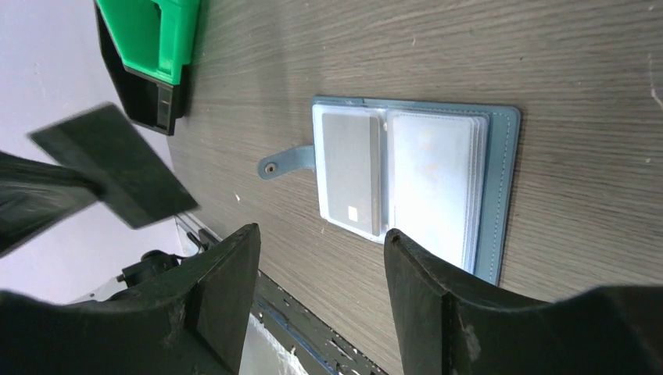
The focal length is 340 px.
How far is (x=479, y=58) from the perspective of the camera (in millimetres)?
162

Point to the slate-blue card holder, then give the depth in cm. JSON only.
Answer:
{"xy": [413, 183], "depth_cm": 20.3}

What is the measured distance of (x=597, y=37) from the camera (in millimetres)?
126

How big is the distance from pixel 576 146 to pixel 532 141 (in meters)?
0.02

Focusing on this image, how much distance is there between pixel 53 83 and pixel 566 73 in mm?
778

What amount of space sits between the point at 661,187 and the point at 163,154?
795 mm

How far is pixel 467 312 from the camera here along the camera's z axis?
0.206 ft

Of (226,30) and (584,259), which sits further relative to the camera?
(226,30)

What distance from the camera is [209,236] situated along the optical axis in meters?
0.62

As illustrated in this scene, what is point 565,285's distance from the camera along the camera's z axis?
0.16m

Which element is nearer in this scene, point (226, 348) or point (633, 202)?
point (226, 348)

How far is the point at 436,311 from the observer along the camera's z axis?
0.262ft

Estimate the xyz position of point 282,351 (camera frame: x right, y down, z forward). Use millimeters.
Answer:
(-64, 231, 486)

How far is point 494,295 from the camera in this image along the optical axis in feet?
0.24

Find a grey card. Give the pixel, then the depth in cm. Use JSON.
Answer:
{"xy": [349, 171], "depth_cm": 24.4}

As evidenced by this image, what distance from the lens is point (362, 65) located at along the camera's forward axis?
0.22 meters

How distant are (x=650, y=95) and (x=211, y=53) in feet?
1.31

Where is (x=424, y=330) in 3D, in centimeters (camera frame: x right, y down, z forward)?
(2.6, 3.6, 8.9)

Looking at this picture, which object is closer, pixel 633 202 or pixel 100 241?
pixel 633 202
